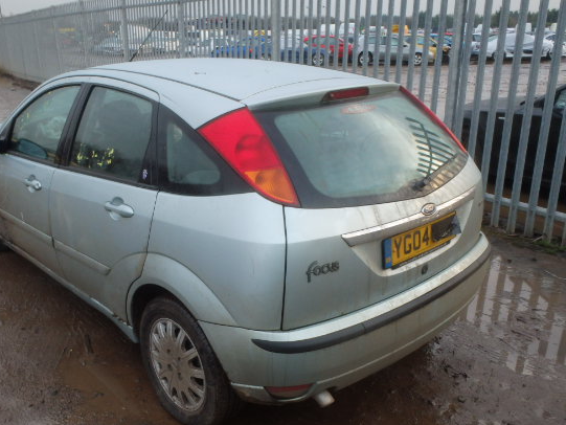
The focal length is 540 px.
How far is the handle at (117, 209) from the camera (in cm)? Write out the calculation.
Endpoints: (108, 201), (132, 217)
Real size ~ 12.5 cm
Size in pixels = sqrt((132 - 108)**2 + (217 - 201)**2) = 29 px
Distance = focal length * real size / size in pixels = 540 * 12.5 / 29 = 232.8 cm
